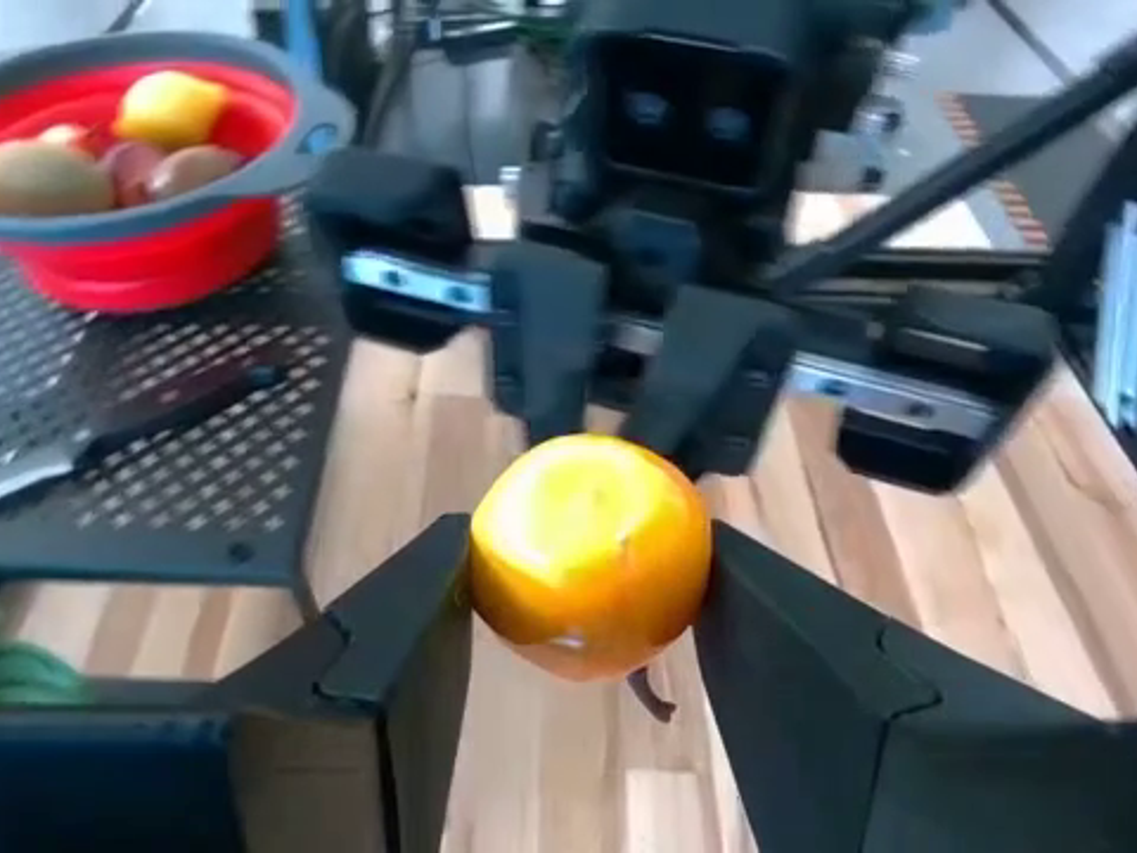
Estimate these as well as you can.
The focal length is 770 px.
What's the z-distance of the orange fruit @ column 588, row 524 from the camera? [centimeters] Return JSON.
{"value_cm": 8.9}
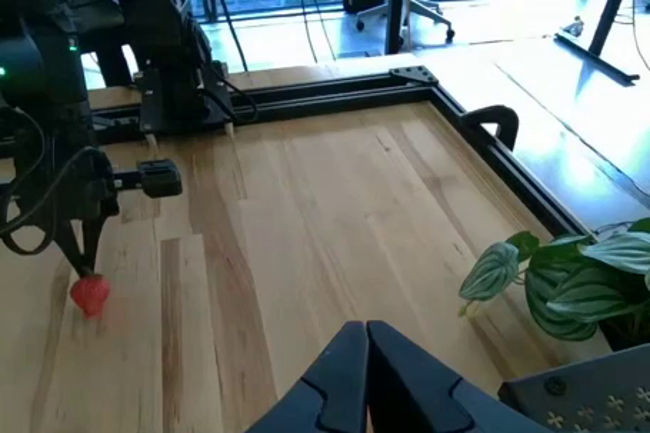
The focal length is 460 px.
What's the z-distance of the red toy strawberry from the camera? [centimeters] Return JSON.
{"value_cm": 40.7}
